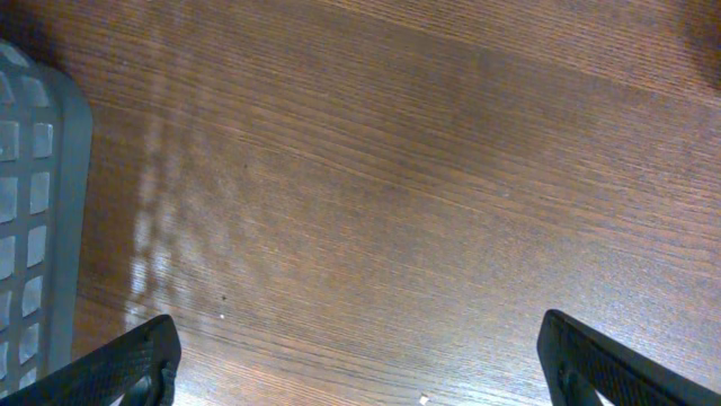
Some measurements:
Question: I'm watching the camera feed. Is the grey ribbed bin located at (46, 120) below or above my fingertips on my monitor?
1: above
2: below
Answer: 1

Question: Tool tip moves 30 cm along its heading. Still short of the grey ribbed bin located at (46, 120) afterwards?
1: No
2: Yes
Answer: 1

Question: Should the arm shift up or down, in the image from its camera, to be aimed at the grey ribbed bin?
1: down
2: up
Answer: 2

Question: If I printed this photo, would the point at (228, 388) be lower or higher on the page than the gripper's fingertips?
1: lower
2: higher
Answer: 1

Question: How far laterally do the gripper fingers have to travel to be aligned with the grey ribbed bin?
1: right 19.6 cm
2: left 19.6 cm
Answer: 2

